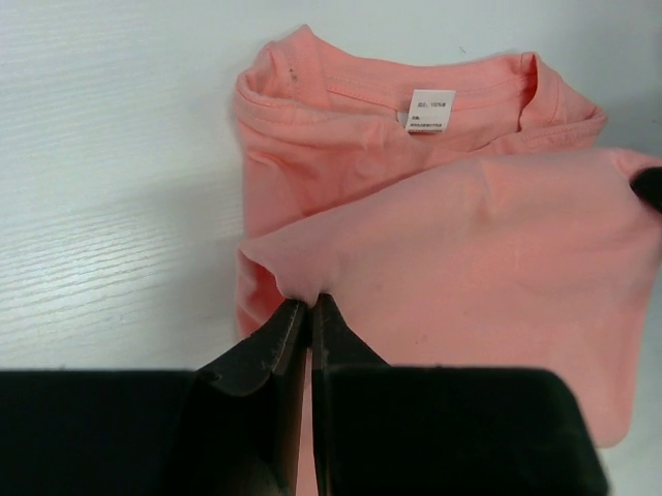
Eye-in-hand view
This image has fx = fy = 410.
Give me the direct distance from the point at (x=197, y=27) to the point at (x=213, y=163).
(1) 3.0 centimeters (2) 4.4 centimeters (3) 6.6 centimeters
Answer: (3) 6.6 centimeters
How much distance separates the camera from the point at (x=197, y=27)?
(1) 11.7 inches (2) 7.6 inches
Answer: (2) 7.6 inches
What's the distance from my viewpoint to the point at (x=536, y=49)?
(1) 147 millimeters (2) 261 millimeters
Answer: (2) 261 millimeters
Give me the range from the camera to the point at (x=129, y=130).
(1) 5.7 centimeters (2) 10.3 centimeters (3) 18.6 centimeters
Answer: (3) 18.6 centimeters
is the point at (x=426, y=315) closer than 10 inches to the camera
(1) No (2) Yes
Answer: (2) Yes
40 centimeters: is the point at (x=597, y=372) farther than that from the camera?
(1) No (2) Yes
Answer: (1) No
